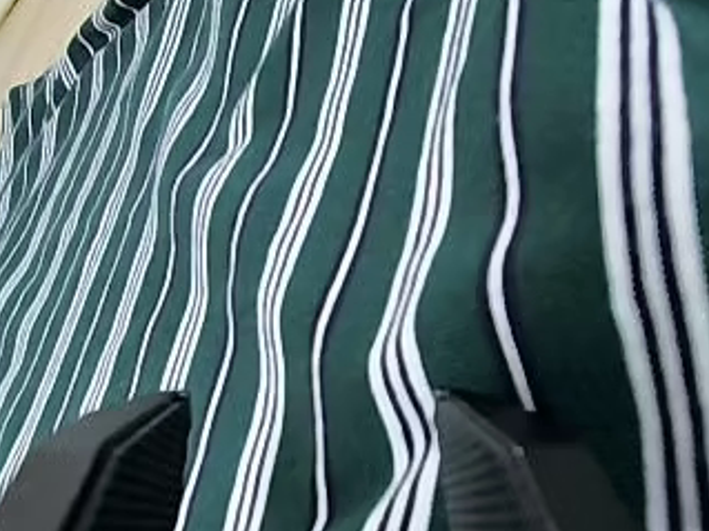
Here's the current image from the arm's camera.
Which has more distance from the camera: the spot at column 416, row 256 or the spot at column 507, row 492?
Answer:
the spot at column 416, row 256
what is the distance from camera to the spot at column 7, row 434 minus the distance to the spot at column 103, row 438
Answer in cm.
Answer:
~15.6 cm
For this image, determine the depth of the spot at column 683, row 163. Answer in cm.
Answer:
~10.5 cm
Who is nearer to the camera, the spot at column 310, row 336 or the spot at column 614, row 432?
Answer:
the spot at column 614, row 432
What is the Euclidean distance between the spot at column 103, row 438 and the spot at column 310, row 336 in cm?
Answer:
~5.8 cm
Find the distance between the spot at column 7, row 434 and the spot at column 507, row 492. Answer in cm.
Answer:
~21.3 cm
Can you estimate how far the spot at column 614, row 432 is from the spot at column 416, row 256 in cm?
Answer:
~4.5 cm
